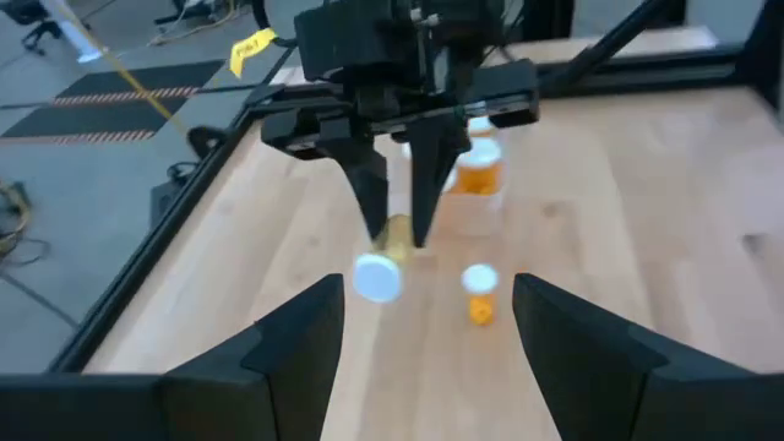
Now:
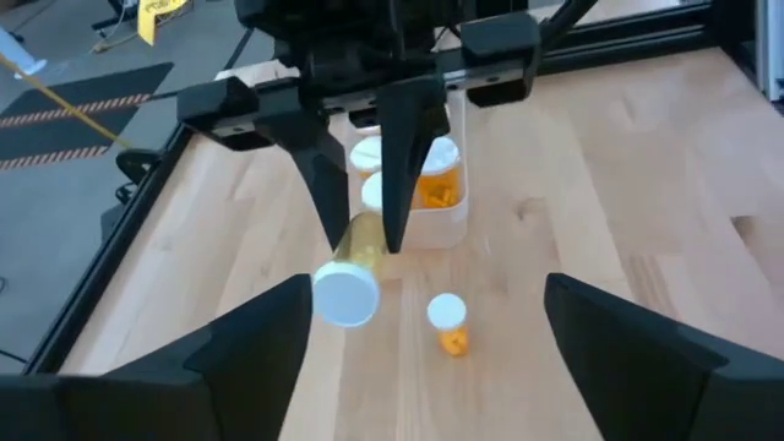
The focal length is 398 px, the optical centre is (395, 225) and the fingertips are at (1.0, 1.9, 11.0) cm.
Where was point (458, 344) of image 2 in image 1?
[484, 315]
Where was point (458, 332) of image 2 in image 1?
[486, 303]
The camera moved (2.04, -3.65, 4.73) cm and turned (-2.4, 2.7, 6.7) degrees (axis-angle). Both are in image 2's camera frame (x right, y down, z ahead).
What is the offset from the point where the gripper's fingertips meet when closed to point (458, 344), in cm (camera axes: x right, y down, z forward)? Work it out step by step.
Same point in image 1: (484, 315)
Lens distortion: small
Corrected for the turn = (484, 315) rotated by (2.4, -2.7, -6.7) degrees = (473, 287)
Disparity in y = 287 - 344 = -57 px
Pixels from centre = 287 - 225 = 62 px
Depth = (focal length * move down - pixels from centre * move ahead) / disparity = (398 * (-3.65) - 62 * 4.73) / (-57) = (-1452.7 - 293.26) / (-57) = -1745.96 / (-57) = 30.6 cm
Right of the camera = (x - centre x) * depth / focal length = (458 - 395) * 30.6 / 398 = 4.8 cm
Down from the camera = (y - centre y) * depth / focal length = (344 - 225) * 30.6 / 398 = 9.1 cm
Offset = (right, down, depth) - fingertips = (4.8, 9.1, 30.6) - (1.0, 1.9, 11.0) = (3.8, 7.2, 19.6) cm
Is that point where the fingertips would close? no
